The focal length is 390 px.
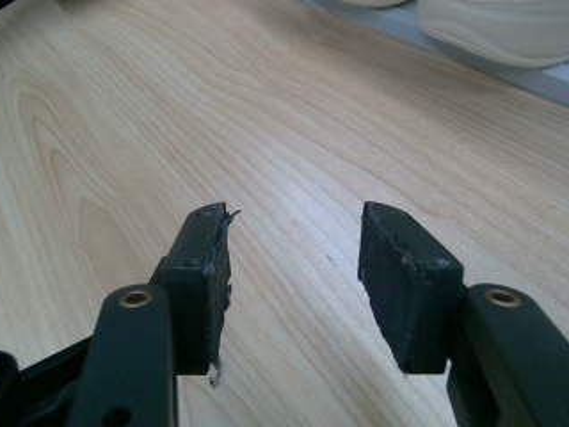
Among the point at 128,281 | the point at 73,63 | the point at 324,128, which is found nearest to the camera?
the point at 128,281

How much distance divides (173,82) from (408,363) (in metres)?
0.243

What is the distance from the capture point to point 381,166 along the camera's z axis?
19.4cm

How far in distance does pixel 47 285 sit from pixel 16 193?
81 mm

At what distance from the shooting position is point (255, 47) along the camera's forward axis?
10.37 inches

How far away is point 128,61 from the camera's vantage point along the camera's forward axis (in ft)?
0.947

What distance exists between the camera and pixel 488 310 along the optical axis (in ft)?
0.221

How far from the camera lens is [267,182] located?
0.203 m

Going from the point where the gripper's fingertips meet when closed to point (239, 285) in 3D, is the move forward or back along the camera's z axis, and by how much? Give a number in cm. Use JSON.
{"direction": "forward", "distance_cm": 6.5}

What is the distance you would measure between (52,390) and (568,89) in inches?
8.88

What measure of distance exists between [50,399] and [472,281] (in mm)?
149

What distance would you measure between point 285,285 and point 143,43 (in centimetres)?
23.4

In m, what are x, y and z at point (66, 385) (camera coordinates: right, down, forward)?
(-0.036, 0.029, 0.062)

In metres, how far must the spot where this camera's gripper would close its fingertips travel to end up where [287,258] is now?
0.068

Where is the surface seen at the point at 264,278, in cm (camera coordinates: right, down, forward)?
(-1.0, 3.0, 17.7)

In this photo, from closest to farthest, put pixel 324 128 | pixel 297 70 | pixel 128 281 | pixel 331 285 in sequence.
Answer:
pixel 331 285, pixel 128 281, pixel 324 128, pixel 297 70

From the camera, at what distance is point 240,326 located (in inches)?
6.60

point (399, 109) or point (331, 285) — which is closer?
point (331, 285)

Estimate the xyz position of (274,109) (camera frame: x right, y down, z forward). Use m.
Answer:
(-0.006, -0.062, 0.230)

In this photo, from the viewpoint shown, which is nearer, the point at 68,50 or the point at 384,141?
the point at 384,141

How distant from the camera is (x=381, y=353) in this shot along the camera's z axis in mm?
151

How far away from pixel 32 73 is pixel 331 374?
1.089 feet

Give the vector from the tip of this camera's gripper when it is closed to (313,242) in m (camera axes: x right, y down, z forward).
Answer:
(0.011, 0.007, 0.068)

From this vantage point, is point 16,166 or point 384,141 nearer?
point 384,141

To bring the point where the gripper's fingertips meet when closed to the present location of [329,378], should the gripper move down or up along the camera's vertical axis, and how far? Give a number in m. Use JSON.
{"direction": "down", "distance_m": 0.057}

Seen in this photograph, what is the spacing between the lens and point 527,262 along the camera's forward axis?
15.7 centimetres

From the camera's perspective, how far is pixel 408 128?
0.664 ft
